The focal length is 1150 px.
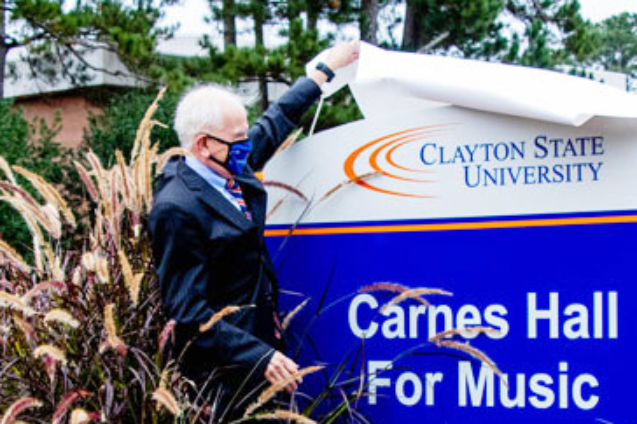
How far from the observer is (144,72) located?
2168 centimetres

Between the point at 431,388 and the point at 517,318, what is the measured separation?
43 centimetres

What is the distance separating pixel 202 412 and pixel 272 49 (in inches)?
726

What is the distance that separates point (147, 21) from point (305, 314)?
18.1 metres

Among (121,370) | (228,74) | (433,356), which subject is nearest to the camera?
(121,370)

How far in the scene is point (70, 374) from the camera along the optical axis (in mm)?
3665

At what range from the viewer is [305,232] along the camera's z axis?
15.3ft

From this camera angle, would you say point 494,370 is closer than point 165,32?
Yes

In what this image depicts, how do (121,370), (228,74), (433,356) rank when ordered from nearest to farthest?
(121,370) → (433,356) → (228,74)

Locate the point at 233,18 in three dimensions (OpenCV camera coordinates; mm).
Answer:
(-1719, -3959, 23981)

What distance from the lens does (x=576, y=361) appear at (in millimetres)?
4152

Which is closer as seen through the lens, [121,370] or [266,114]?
[121,370]

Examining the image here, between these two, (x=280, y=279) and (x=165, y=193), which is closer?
(x=165, y=193)

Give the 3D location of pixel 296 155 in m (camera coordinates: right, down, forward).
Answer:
(-0.09, -0.23, 4.72)

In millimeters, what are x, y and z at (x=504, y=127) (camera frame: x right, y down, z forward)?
(720, -328, 4403)

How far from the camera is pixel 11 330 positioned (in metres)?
3.81

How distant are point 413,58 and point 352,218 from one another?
0.68 metres

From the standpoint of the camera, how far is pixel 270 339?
13.6 feet

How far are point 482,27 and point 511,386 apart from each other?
20170 mm

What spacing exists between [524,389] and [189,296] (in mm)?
1344

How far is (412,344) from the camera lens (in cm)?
440

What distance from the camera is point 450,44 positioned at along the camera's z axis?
24385 millimetres

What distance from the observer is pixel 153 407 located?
359 cm
